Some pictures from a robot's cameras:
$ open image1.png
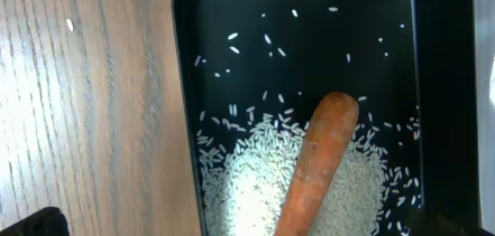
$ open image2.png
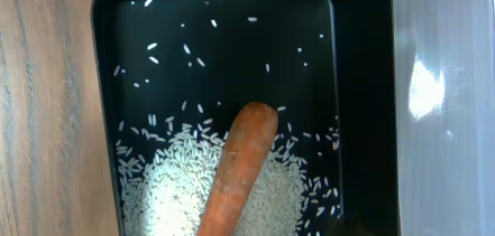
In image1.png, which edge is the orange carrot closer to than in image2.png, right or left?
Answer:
Right.
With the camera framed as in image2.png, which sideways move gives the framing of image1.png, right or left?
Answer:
Left.
